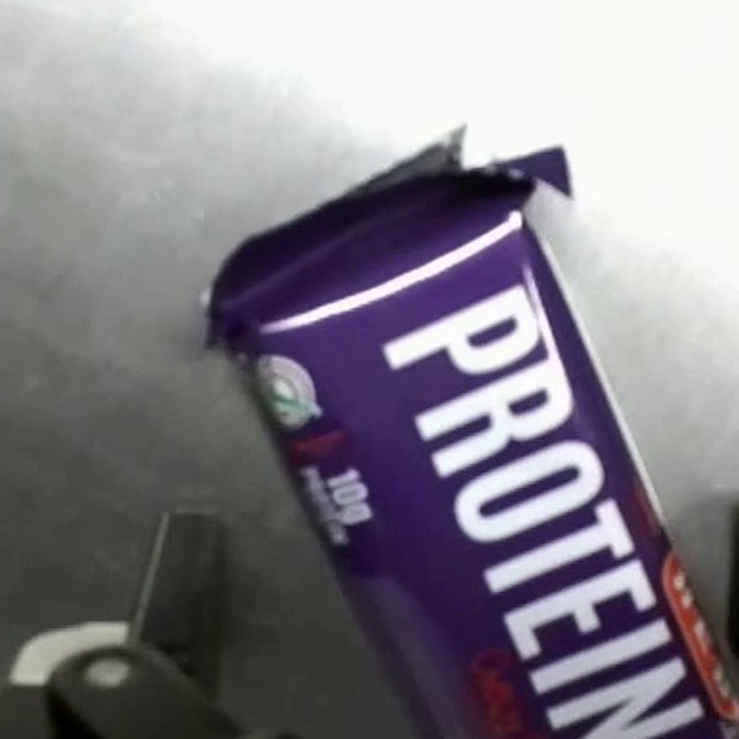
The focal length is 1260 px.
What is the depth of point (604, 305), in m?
0.162
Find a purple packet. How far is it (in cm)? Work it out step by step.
Pixel: (397, 327)
Edge pixels: (340, 579), (645, 480)
Size in the image = sqrt((645 - 340)^2 + (579 - 480)^2) = 321 px
Actual size ≈ 3.8 cm
Depth = focal length * actual size / size in the image = 1260 * 3.8 / 321 = 14.9 cm
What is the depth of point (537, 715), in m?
0.150
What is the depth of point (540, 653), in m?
0.149
